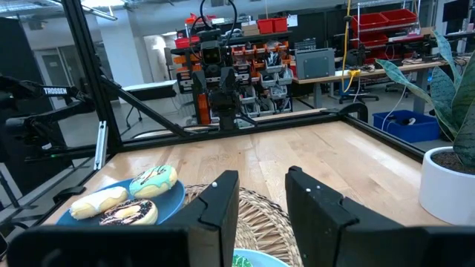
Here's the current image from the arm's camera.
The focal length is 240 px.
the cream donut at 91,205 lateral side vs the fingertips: left
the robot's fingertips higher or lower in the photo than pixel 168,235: higher
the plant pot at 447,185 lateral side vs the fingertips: right
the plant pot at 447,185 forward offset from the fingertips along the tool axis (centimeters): 17
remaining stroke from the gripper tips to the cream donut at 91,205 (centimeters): 21
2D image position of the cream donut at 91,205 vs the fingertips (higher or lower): lower
